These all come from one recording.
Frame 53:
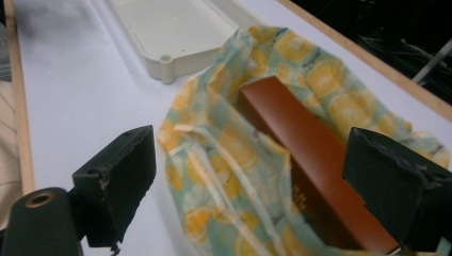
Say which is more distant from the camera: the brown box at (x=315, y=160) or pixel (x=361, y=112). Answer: pixel (x=361, y=112)
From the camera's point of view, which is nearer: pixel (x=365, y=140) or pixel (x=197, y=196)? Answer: pixel (x=365, y=140)
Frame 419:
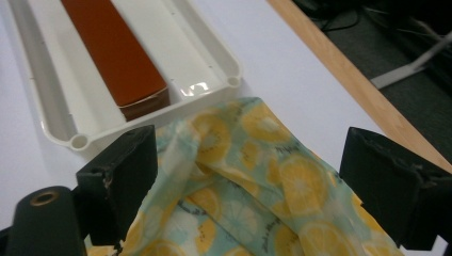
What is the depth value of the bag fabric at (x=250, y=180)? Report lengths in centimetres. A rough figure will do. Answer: 21
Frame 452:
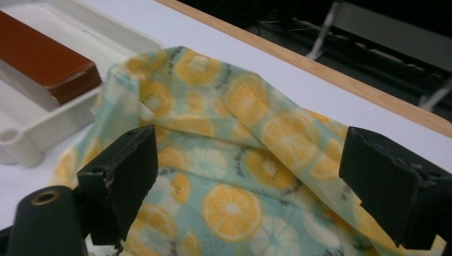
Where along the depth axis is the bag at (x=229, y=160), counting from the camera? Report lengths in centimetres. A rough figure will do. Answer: 23
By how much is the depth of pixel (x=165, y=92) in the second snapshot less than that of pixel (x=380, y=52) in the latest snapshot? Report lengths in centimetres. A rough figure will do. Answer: 172
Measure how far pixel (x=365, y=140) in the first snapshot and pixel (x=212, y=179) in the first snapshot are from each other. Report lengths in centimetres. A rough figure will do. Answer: 16
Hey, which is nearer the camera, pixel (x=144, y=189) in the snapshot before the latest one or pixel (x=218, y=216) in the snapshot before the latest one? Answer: pixel (x=144, y=189) in the snapshot before the latest one
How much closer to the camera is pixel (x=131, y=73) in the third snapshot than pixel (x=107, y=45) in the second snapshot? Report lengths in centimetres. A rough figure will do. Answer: 5
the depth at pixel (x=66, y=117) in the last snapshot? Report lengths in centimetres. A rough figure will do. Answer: 21
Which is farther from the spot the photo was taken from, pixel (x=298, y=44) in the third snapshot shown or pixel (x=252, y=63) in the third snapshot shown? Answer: pixel (x=298, y=44) in the third snapshot shown
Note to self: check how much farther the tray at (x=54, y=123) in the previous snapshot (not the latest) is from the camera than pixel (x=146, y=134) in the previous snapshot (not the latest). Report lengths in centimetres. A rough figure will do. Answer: 13
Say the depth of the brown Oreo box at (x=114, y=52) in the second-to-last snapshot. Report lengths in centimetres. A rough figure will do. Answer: 23
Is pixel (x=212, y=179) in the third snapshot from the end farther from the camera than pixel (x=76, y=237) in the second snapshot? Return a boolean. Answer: True
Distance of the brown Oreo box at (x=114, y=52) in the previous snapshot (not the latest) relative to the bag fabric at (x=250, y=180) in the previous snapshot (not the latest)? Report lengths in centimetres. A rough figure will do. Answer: 18
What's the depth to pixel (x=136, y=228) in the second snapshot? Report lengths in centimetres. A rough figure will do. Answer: 14
